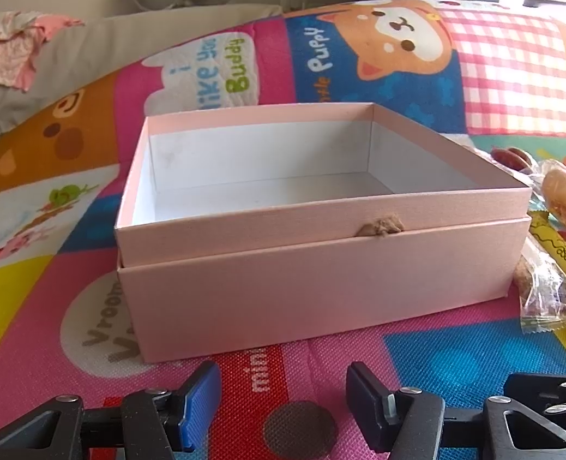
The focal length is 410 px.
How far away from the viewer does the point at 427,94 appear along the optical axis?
1.414 ft

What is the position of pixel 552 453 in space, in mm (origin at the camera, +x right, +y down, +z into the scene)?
(53, 42, 58)

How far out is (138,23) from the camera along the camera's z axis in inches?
36.94

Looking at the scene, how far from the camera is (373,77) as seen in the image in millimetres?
426

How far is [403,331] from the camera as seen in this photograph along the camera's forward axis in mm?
189

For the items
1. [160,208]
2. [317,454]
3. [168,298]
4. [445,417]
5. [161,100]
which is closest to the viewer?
[445,417]

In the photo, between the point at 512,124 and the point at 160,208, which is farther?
the point at 512,124

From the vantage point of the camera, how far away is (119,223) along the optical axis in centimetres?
14.4

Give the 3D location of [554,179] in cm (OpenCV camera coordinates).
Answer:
(20.1, -4.3, 25.5)

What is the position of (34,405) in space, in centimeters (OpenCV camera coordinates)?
(-10.7, 7.2, 14.0)

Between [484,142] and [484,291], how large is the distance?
11.68 inches

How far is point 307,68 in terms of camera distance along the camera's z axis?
423 millimetres

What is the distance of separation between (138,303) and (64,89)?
1.040m

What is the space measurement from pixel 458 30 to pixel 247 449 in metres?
0.506

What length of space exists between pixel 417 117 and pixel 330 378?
35.6 centimetres

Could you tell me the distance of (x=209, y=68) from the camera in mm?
420

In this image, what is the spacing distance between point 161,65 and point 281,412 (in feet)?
1.330

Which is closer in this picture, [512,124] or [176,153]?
[176,153]

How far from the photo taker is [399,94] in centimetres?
43.0

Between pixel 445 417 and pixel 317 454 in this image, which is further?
pixel 317 454

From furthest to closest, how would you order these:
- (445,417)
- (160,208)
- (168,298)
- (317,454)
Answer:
1. (160,208)
2. (168,298)
3. (317,454)
4. (445,417)

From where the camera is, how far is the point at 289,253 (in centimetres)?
15.7

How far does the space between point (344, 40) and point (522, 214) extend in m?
0.323
